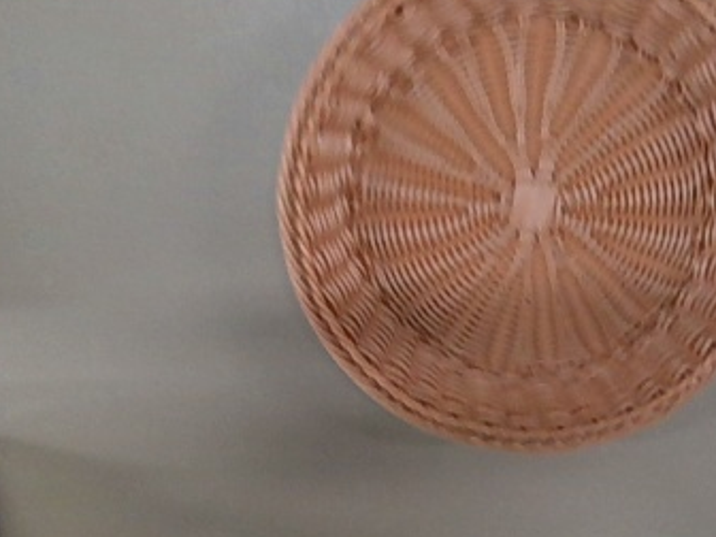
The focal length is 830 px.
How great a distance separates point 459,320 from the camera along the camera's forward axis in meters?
0.52

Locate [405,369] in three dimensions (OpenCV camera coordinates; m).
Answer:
(0.030, 0.063, 0.506)

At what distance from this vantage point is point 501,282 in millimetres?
519

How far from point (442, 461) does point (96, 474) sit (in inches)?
9.54

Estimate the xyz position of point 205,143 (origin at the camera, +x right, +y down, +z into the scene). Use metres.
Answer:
(-0.094, -0.076, 0.537)

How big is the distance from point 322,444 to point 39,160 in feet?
0.85

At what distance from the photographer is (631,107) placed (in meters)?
0.49

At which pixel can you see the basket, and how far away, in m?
(538, 184), 0.508 m

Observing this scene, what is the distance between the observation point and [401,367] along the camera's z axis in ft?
1.66

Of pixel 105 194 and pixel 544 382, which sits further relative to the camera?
pixel 105 194

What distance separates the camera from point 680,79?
0.48m

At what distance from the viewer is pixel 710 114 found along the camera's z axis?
0.48m

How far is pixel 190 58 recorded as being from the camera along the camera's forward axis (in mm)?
529

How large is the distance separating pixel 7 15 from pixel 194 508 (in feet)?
1.11

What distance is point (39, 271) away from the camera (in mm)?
563

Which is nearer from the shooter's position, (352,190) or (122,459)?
(352,190)

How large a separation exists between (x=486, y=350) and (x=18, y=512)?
355 millimetres

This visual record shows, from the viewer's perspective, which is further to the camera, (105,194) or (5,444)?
(5,444)
